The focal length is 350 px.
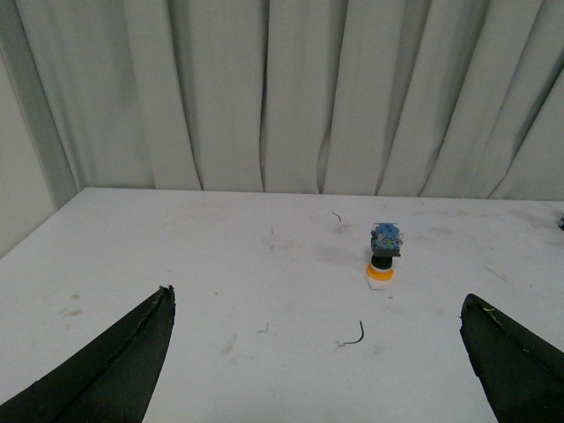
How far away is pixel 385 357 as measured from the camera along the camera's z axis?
15.36 inches

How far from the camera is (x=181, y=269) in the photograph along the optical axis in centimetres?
51.3

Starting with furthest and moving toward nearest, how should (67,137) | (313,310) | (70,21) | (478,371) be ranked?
(67,137) > (70,21) > (313,310) > (478,371)

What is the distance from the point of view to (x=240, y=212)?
2.128ft

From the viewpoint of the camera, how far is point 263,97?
0.595 meters

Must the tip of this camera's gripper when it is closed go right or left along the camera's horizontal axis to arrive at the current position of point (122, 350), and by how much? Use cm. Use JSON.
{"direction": "left", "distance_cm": 4.2}

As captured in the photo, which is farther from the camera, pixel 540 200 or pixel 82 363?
pixel 540 200

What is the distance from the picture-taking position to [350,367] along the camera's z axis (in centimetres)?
37.8

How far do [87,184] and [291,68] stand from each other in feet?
1.569

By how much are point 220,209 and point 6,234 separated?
13.28 inches

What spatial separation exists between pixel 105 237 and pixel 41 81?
0.932 ft

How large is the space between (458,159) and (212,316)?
0.506m

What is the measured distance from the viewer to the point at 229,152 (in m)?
0.654

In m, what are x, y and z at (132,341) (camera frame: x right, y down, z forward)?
(-0.033, 0.027, 0.076)

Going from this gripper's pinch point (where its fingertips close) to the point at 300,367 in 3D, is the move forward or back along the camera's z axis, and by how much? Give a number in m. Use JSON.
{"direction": "forward", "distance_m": 0.276}

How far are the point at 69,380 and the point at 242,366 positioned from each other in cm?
33.9

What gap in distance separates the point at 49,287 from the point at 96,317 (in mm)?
103

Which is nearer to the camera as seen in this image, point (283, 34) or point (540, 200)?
point (283, 34)

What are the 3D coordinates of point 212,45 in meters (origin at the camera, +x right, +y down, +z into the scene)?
(-0.106, -0.263, 0.538)

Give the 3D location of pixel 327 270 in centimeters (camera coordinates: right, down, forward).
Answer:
(6.7, 7.9, 51.8)

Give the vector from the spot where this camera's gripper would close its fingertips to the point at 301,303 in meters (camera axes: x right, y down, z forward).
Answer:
(0.017, 0.092, 0.357)

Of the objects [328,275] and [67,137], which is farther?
[67,137]

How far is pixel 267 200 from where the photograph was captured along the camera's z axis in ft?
2.265

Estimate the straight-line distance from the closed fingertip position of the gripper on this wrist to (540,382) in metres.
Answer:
0.055

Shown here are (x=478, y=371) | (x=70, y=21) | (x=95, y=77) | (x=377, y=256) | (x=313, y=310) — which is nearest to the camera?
(x=478, y=371)

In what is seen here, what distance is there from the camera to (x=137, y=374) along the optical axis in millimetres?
80

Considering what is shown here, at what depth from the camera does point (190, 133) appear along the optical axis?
2.115 ft
